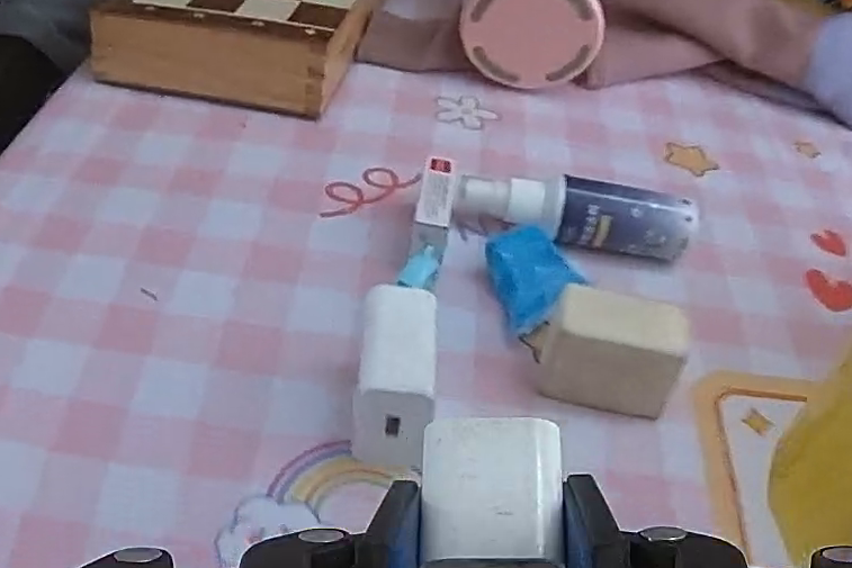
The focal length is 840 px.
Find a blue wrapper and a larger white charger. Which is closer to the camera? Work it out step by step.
Blue wrapper: at (526, 280), depth ≈ 37.4 cm
Larger white charger: at (398, 370), depth ≈ 28.6 cm
Comparison: 28.6 < 37.4
Closer to the camera: larger white charger
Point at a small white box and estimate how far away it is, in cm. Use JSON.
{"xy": [436, 192], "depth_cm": 38.5}
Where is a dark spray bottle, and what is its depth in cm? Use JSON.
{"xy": [599, 215], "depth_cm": 40.5}
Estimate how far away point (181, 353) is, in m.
0.325
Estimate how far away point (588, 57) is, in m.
0.512
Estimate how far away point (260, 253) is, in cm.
37.6
